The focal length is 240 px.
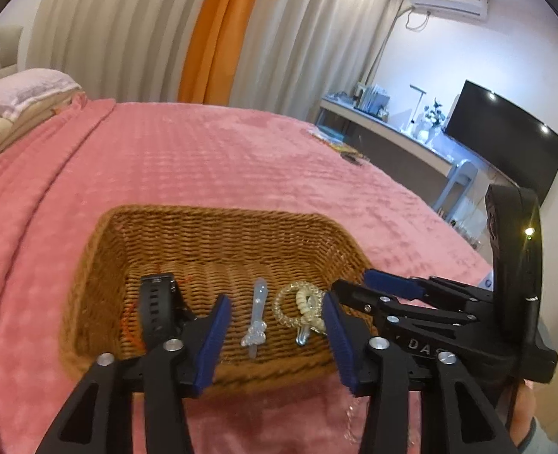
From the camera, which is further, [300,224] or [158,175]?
[158,175]

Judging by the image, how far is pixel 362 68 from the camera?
1.94m

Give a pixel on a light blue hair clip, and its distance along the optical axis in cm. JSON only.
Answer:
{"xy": [256, 320], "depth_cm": 20.0}

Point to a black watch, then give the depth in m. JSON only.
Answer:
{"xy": [158, 305], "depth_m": 0.127}

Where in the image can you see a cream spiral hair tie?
(308, 312)

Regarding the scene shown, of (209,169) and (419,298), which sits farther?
(209,169)

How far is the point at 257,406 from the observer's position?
0.15 metres

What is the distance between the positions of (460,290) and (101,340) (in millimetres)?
290

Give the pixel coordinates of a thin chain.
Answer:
(350, 416)

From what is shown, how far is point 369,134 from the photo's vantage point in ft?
6.52

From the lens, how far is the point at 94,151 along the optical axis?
16.49 inches

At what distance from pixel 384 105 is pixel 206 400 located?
2475mm

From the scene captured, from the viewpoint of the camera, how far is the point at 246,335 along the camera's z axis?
7.55 inches

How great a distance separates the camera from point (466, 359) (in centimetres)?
7.5

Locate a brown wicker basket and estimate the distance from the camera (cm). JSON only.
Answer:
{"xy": [216, 223], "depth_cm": 25.6}

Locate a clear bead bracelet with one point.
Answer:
[289, 301]

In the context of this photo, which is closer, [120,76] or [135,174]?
[135,174]

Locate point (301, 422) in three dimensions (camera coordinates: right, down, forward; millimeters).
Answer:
(19, 161, 148)

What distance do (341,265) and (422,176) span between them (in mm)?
1648

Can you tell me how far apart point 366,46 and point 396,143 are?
52.43 inches

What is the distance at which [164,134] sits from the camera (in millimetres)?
591

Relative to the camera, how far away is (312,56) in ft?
5.61

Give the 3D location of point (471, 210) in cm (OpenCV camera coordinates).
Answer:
(145.5, -14.8, 137.2)
